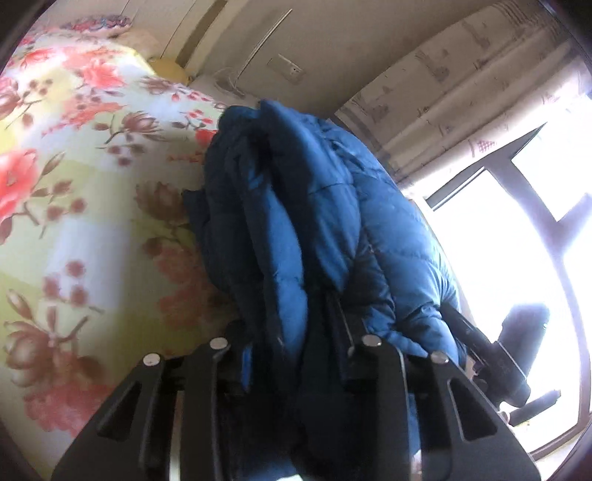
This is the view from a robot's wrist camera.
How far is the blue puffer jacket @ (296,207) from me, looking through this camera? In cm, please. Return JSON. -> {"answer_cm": 12.2}
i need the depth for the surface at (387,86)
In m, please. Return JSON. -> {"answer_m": 0.744}
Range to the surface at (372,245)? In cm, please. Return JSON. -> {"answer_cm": 12.2}
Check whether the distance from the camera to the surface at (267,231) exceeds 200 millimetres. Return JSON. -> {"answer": false}
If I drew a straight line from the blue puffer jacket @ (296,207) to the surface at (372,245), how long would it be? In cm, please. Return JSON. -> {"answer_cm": 4.7}
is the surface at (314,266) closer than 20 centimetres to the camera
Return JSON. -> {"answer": true}
